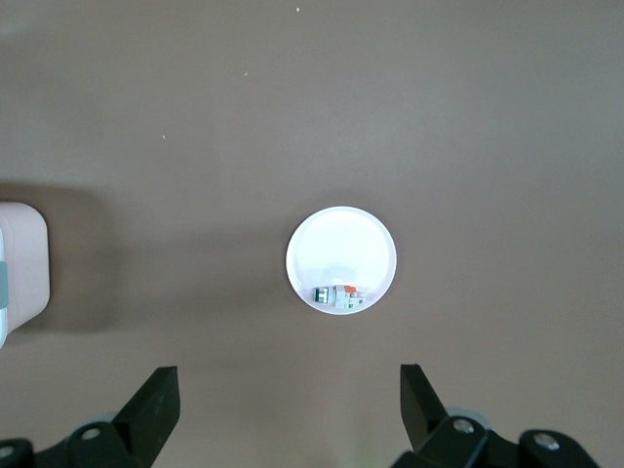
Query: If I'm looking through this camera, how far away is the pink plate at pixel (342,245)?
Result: 25.4in
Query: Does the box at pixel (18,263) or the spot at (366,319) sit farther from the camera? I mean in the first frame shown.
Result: the spot at (366,319)
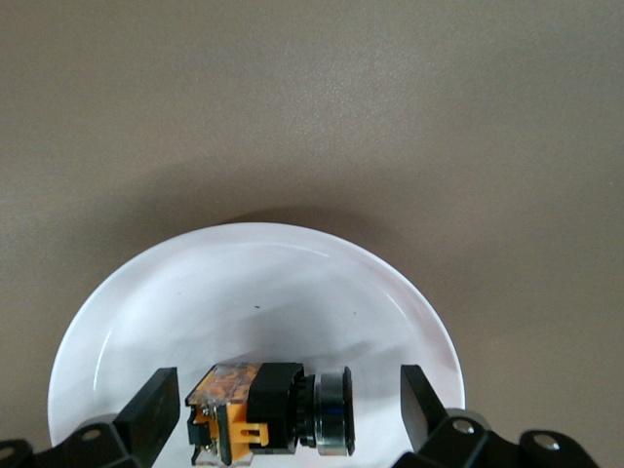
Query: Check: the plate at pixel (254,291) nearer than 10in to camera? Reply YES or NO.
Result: YES
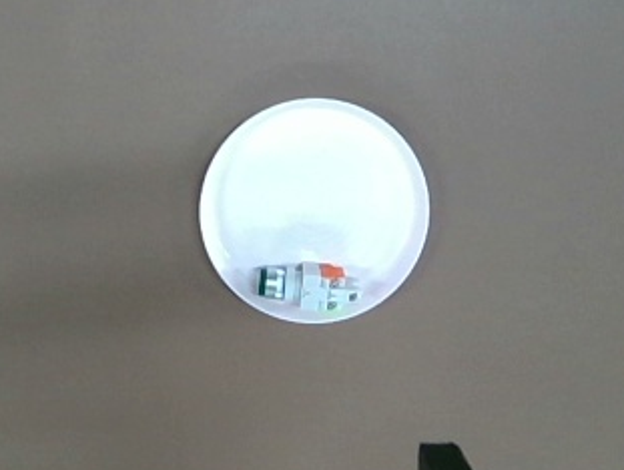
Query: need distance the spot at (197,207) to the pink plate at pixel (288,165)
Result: 3.3in
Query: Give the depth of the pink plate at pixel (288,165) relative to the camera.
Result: 25.1in
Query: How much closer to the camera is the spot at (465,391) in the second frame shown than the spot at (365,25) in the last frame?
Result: 16.6in
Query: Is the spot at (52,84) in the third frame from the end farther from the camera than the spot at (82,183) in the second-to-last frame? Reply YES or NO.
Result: YES
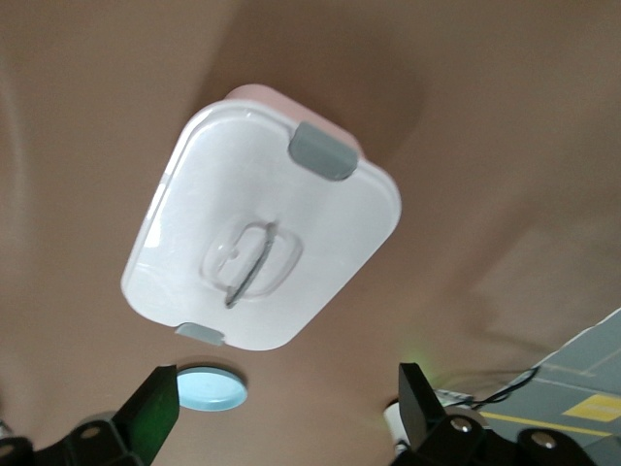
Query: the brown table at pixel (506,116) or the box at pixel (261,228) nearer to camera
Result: the box
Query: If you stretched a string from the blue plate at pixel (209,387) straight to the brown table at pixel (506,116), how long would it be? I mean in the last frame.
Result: 31.9in
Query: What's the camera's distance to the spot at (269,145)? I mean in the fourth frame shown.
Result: 13.2in
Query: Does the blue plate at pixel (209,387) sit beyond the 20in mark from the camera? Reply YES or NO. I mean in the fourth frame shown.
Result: YES
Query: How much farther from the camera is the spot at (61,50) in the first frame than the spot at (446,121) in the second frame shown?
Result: 16.7in
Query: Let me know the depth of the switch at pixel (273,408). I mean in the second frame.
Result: 5.9in
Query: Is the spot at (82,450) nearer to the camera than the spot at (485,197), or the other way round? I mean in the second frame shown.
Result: the spot at (82,450)
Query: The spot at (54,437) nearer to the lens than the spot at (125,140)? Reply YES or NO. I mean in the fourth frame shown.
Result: NO
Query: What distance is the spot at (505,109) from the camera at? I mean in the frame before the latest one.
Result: 25.1in
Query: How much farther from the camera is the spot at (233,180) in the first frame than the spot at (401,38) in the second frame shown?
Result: 18.4in
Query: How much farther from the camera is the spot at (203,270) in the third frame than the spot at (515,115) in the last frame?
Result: 6.4in
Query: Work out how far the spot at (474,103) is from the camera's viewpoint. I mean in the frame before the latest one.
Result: 25.0in
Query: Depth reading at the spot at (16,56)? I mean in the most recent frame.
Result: 16.7in
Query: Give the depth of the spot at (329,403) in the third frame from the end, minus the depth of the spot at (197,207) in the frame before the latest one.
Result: -19.2in
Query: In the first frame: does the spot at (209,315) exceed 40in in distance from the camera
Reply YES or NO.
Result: NO
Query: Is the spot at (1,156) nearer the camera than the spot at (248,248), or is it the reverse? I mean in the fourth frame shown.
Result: the spot at (248,248)
